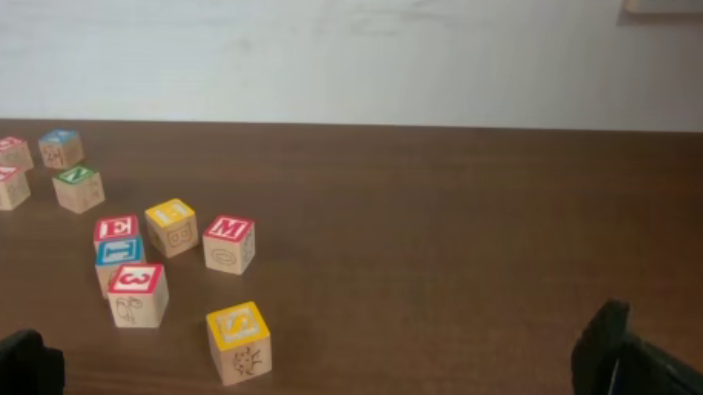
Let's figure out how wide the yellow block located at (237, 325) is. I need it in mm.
roughly 29 mm
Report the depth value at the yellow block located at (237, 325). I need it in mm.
roughly 293 mm
